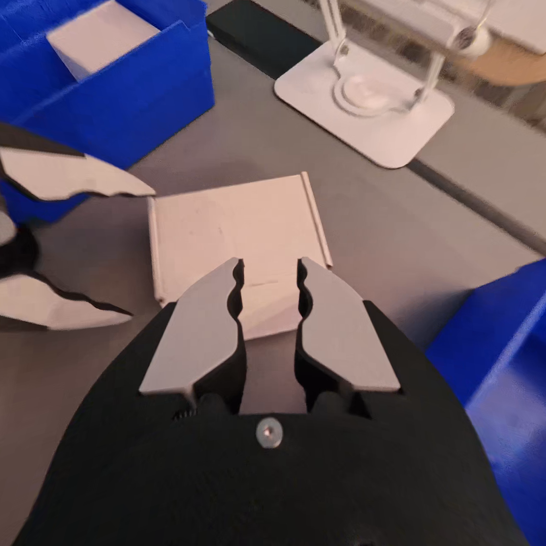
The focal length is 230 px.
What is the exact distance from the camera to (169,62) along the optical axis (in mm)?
244

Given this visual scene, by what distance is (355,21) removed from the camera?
4.950 ft

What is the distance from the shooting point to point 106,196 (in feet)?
0.565

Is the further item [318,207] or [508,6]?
[318,207]

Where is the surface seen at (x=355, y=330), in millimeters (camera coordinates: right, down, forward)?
(29, 20, 81)

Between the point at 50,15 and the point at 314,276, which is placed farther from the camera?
the point at 50,15

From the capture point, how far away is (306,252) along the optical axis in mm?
209

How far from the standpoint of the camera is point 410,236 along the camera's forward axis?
0.895 feet

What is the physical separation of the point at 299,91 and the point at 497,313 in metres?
0.360

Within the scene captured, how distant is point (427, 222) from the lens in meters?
0.278

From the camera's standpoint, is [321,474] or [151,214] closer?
[321,474]

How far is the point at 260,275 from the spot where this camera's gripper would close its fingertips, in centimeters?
5.8

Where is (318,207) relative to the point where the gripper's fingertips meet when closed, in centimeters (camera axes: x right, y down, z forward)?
(5.7, -7.4, 13.8)

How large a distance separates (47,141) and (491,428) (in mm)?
415

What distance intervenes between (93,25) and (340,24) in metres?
0.318

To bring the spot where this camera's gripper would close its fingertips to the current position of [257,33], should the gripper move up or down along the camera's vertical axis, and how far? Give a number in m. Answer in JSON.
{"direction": "up", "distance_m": 0.386}

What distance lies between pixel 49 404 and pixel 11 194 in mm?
207

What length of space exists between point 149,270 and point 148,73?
0.669 feet

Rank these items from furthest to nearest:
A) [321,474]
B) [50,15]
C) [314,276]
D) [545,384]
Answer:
[50,15] → [545,384] → [314,276] → [321,474]

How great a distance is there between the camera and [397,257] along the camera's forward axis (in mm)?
265

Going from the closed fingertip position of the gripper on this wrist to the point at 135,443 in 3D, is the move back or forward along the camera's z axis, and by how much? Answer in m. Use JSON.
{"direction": "back", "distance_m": 0.093}

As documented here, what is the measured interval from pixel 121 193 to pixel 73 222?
154 mm

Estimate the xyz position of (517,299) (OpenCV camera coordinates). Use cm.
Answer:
(17.7, 1.9, 16.6)

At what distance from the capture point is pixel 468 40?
164 millimetres

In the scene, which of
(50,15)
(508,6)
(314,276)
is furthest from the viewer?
(50,15)

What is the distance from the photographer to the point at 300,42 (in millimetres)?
371

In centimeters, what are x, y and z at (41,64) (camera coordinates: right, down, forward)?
(-31.3, -28.2, 31.0)
